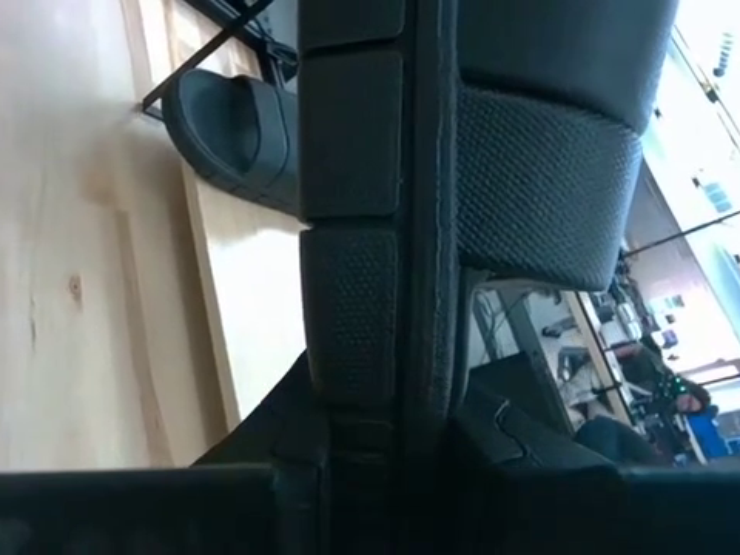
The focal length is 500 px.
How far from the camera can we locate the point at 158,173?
405 mm

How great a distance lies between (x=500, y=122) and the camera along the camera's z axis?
0.07 meters

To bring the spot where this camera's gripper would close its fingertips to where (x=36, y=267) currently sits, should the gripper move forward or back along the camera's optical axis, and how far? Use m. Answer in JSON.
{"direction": "forward", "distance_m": 0.176}

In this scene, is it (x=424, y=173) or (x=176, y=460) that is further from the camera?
(x=176, y=460)

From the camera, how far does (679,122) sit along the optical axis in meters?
3.77

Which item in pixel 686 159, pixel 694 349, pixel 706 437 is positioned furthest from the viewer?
pixel 686 159

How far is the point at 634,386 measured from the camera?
2761 millimetres

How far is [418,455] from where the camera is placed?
7.4 cm

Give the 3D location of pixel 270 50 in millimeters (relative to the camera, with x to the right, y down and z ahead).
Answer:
(-129, -294, 638)

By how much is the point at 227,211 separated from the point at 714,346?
3.53m

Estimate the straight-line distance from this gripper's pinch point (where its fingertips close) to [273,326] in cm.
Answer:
29.4

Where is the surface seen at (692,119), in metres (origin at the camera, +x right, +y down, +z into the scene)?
(2.294, -1.128, 3.728)

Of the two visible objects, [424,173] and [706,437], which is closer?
[424,173]

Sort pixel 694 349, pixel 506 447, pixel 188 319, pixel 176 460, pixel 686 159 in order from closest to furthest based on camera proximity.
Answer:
pixel 506 447
pixel 176 460
pixel 188 319
pixel 694 349
pixel 686 159

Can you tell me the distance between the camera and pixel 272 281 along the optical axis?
0.41 meters

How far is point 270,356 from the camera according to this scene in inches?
14.85

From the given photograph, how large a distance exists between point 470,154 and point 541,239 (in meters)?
0.02

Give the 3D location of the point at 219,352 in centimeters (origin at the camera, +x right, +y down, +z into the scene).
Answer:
(-10.5, 5.2, 34.4)

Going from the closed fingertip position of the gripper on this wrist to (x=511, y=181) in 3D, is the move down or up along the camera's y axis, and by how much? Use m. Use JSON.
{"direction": "up", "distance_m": 0.032}

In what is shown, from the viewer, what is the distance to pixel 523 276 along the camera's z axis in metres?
0.08

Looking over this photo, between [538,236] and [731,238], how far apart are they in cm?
388.3

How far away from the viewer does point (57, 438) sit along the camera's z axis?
0.26 metres

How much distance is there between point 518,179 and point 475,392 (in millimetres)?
34

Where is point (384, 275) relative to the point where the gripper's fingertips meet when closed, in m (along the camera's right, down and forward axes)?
(0.000, -0.018, -0.039)

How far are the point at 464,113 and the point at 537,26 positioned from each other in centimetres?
1.7

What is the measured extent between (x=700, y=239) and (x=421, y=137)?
12.816 ft

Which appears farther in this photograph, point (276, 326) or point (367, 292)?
point (276, 326)
